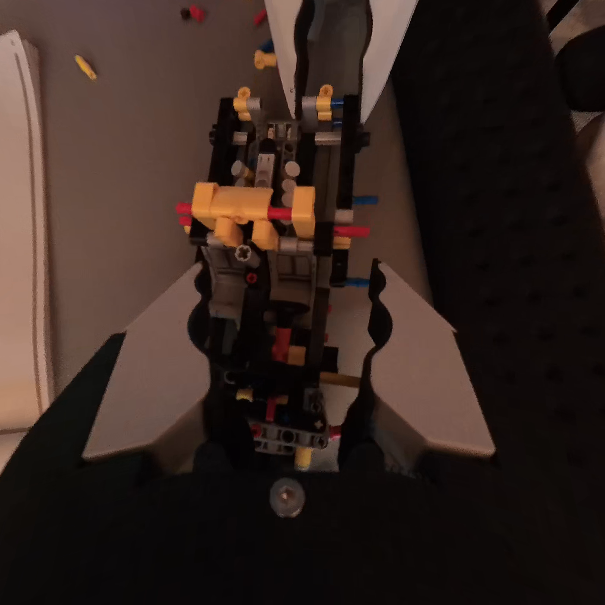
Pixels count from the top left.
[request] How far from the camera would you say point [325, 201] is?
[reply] Roughly 6.2 inches.
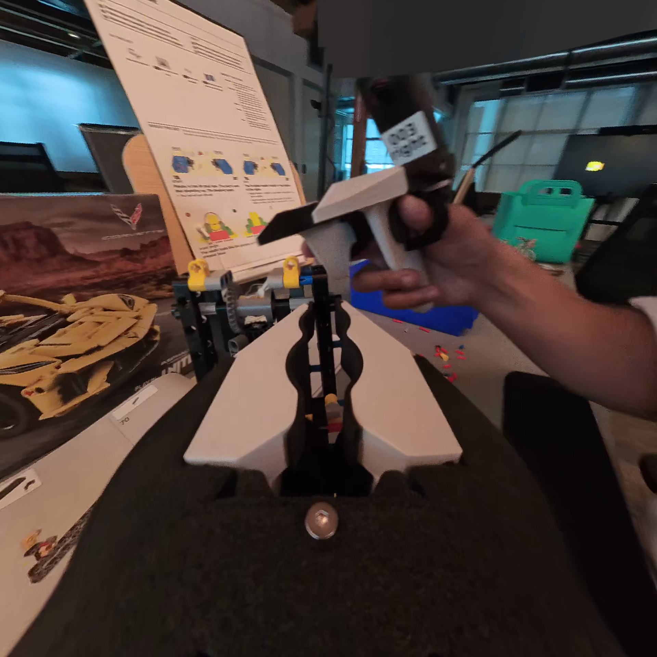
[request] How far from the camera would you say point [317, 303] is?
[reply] Roughly 5.6 inches.
